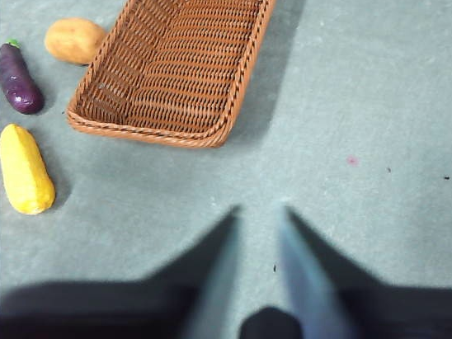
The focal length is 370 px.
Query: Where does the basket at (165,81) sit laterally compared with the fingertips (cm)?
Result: My estimate is 12.5 cm to the left.
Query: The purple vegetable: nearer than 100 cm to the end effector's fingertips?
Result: Yes
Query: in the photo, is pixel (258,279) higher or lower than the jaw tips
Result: In the photo, pixel (258,279) appears lower than the jaw tips.
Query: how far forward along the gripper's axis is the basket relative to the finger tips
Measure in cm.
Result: The basket is 34.4 cm ahead.
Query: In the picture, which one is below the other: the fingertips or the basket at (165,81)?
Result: The fingertips appear below the basket at (165,81) in the picture.
